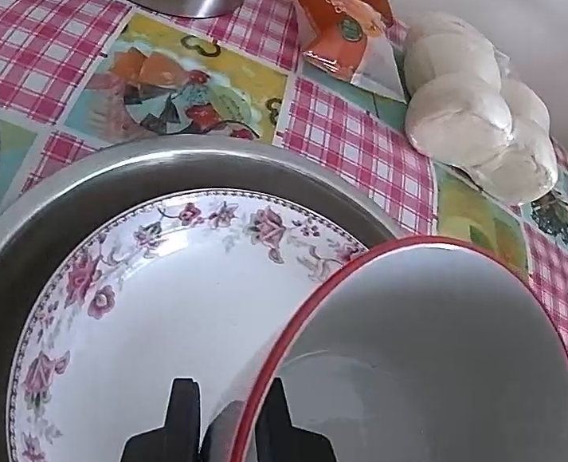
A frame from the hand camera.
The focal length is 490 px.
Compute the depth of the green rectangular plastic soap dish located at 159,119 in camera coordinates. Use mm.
no green rectangular plastic soap dish visible
Is the flowered plate located at 163,310 more distant from the camera than 100 mm?
yes
